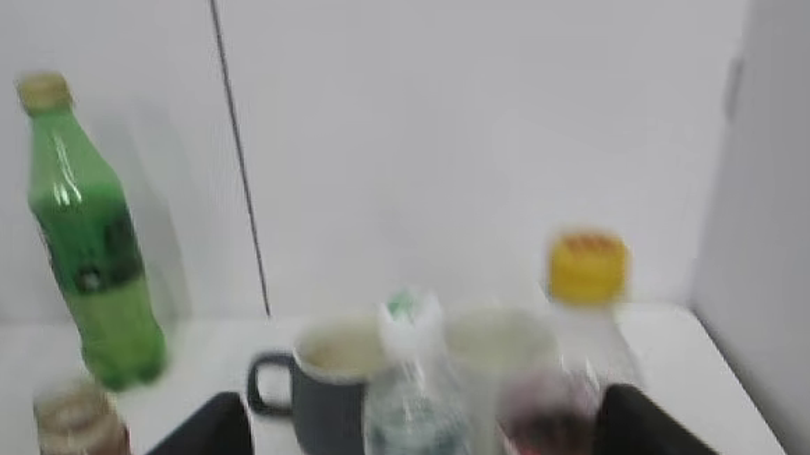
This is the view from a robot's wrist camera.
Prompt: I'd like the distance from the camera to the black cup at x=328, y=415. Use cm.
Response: 44.2 cm.

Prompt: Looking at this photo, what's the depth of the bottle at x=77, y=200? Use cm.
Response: 48.6 cm.

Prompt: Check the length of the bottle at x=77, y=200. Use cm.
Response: I'd put the bottle at x=77, y=200 at 24.4 cm.

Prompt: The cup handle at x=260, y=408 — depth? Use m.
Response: Somewhere near 0.518 m.

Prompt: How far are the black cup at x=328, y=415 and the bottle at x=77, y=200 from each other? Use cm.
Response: Just about 23.7 cm.

